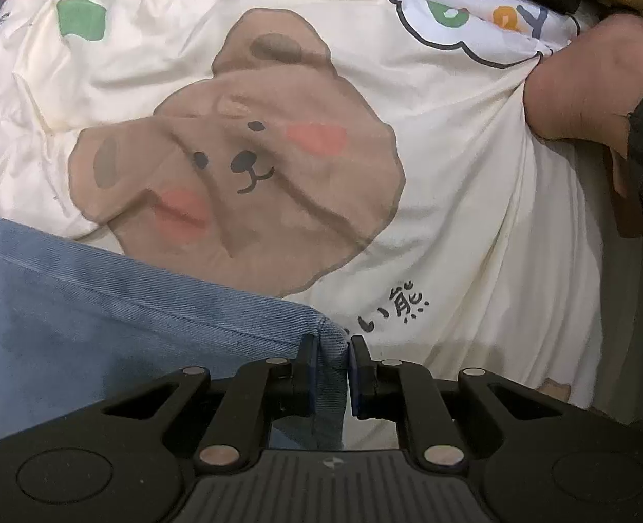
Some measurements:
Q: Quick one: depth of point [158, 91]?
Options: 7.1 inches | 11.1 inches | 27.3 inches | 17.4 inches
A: 7.1 inches
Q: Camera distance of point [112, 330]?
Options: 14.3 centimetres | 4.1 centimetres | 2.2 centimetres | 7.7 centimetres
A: 14.3 centimetres
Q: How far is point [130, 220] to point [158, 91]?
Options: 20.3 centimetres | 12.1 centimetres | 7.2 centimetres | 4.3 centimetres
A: 7.2 centimetres
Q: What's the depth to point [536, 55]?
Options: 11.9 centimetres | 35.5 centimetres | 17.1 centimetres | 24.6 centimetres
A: 17.1 centimetres
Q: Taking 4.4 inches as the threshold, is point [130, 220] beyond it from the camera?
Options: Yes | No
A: Yes
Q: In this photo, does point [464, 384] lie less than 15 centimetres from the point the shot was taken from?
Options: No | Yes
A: Yes
